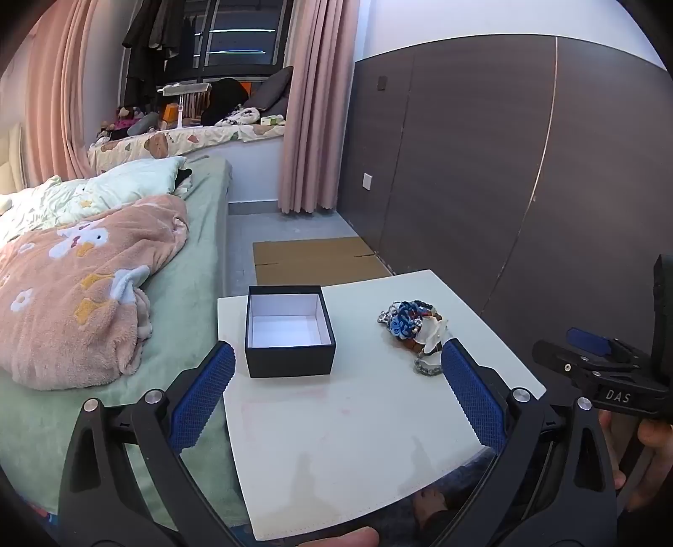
### How far away does the point at 130,353 sit from the point where this was shot, in centimeters? Leave out the unit.
25.6

### Could you tell me how far apart the point at 256,308 and the point at 383,440 really are, in centimeters? Leave out the unit.
25.8

### how much behind the point at 256,308 is the point at 152,134
Answer in centimeters. Leave out the unit.
87.9

